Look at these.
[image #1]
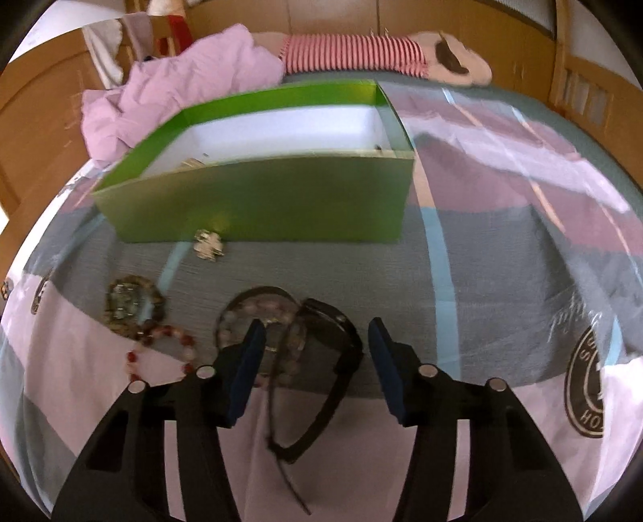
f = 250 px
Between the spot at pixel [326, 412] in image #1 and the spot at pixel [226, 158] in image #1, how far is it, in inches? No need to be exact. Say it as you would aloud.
eleven inches
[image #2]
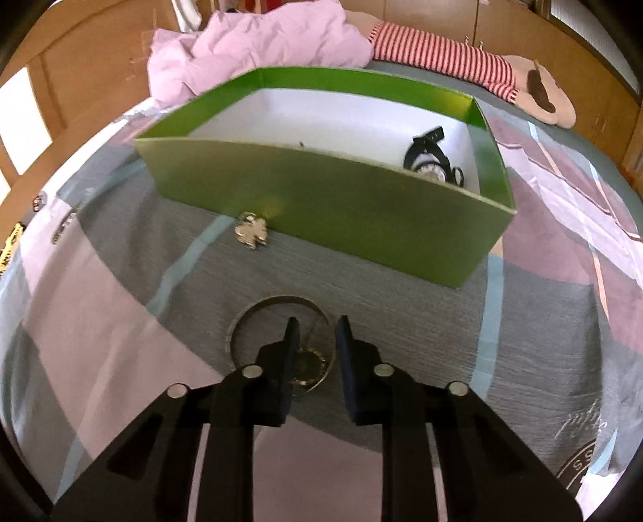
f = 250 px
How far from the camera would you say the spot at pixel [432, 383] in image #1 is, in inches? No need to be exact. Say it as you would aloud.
three inches
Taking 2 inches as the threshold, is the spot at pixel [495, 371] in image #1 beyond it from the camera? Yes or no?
yes
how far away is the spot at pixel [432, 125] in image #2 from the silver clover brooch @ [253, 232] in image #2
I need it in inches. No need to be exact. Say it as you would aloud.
nine inches
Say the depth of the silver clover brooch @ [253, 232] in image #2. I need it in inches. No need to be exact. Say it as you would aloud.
six inches
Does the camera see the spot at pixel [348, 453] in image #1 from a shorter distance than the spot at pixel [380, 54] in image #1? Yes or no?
yes
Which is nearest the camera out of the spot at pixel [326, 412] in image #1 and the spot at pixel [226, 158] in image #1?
the spot at pixel [326, 412] in image #1
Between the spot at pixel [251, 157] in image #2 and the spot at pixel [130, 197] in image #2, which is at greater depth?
the spot at pixel [130, 197] in image #2
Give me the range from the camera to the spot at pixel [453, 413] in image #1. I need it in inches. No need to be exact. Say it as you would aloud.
two inches
